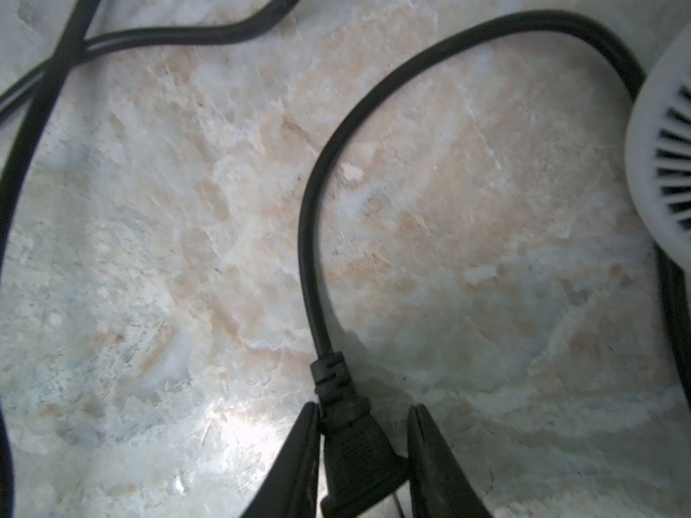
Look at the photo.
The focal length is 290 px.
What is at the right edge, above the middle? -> A pale, rounded object with dark slots.
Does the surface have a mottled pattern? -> Yes, it does.
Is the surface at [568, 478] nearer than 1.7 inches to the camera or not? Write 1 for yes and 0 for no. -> 0
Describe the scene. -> A dark gripper is at the bottom of the view, around a black connector on the end of a curved black cable. The cable lies on a mottled, stone-look surface in beige and grey. More black cable runs along the left, and part of a pale, rounded object with dark slots shows at the right edge.
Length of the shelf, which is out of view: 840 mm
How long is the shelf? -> 840 mm.
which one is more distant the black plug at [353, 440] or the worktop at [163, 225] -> worktop
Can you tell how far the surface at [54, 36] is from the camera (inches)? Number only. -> 4.5
